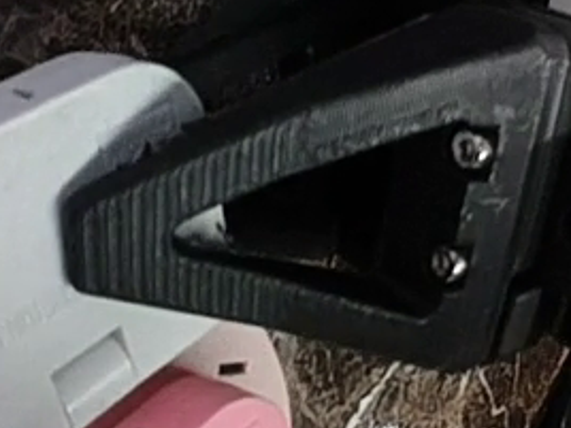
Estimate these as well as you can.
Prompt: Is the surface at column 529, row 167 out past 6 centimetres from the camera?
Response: yep

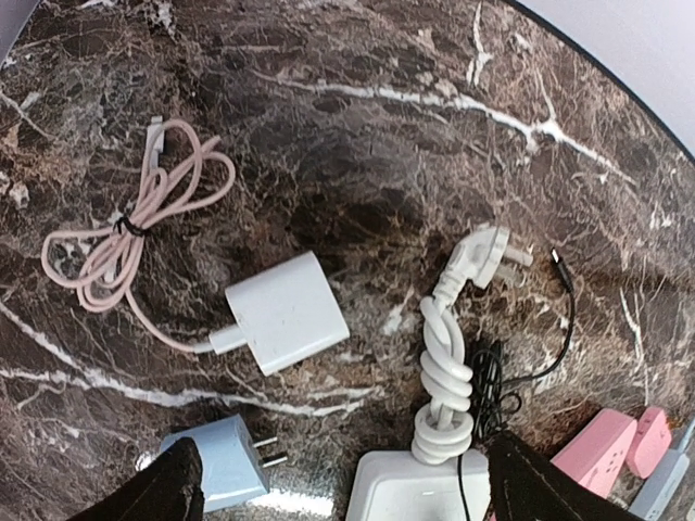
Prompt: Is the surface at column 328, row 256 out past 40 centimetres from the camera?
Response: nope

